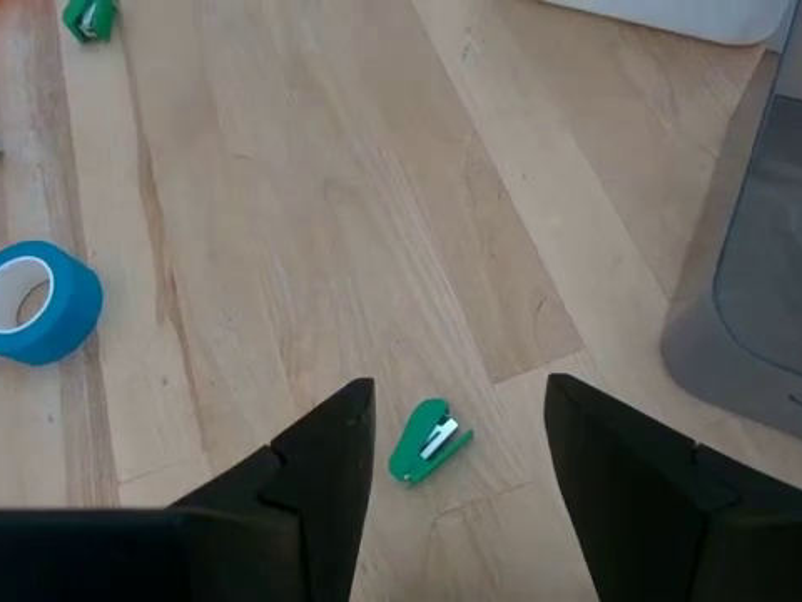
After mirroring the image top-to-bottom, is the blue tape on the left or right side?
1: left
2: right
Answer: 1
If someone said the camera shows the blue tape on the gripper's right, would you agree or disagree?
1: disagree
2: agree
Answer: 1
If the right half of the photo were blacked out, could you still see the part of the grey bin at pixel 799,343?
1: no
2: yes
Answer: 1
